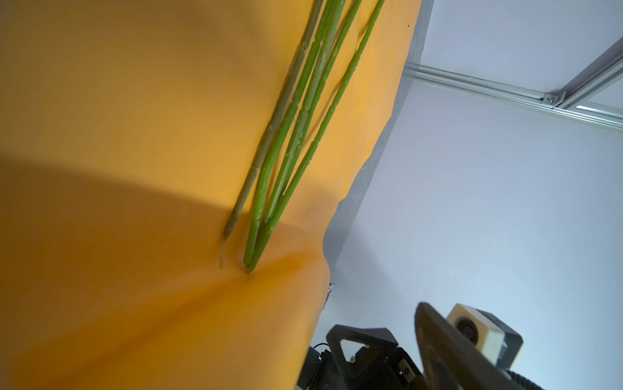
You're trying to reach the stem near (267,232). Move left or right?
Left.

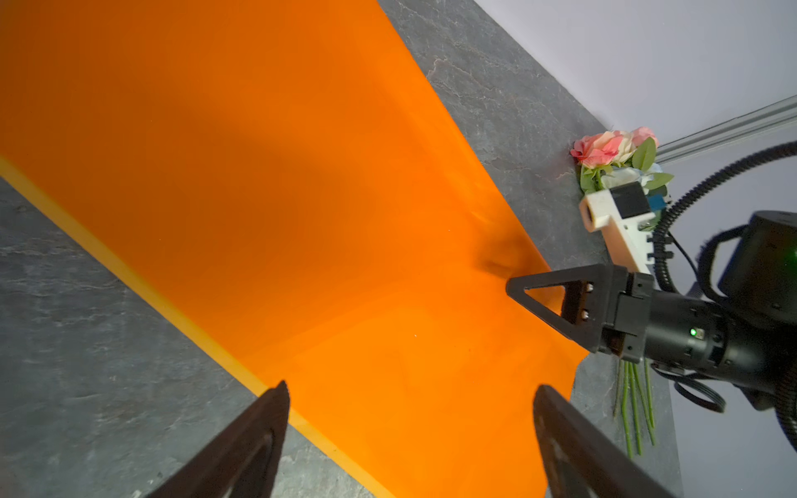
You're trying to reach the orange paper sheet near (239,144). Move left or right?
Left.

